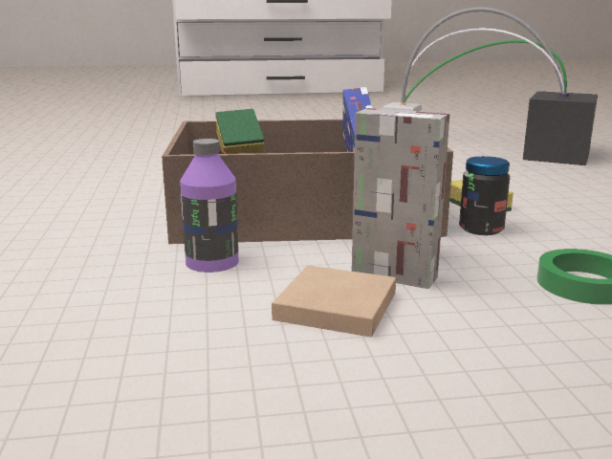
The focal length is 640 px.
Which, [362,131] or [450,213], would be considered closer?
[362,131]

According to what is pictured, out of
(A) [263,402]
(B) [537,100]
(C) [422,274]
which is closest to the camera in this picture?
(A) [263,402]

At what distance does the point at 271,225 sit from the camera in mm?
862

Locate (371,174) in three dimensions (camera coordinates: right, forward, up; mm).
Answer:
(73, 712, 61)

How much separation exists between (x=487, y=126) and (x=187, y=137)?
918 millimetres

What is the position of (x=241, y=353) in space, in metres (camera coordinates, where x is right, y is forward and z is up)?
(-0.059, 0.592, -0.114)

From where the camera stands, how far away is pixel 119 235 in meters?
0.892

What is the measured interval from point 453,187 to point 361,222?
13.57 inches

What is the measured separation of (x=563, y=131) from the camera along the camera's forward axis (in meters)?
1.273

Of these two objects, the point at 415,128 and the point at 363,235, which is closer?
the point at 415,128

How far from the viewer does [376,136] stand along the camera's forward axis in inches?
27.41

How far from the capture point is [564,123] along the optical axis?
4.160 ft

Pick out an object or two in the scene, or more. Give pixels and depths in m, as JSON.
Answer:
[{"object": "box", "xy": [335, 300], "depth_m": 0.650}, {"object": "bottle", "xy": [209, 210], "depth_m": 0.744}]

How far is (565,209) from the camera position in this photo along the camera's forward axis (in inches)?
39.50

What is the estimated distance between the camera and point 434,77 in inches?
109.80

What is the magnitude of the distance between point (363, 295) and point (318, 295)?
0.152ft

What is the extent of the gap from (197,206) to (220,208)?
0.027 m

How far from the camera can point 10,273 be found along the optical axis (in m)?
0.765
